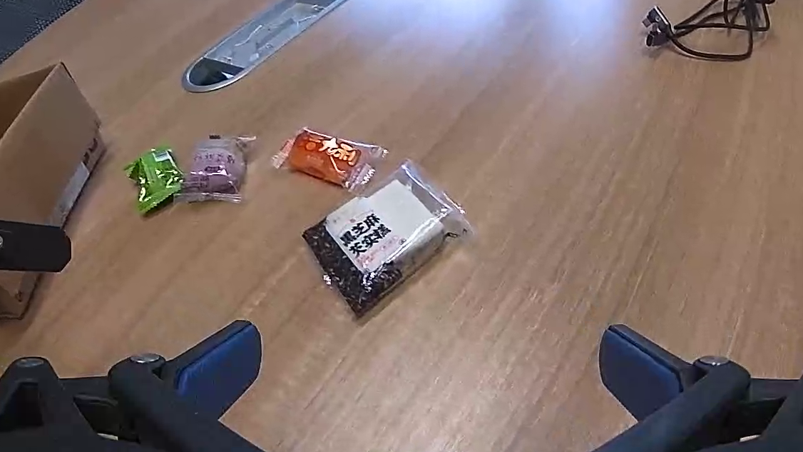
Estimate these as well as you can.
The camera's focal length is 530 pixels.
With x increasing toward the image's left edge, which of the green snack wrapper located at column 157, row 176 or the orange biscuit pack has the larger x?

The green snack wrapper.

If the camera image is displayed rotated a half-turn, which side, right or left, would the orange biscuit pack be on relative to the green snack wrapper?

Left.

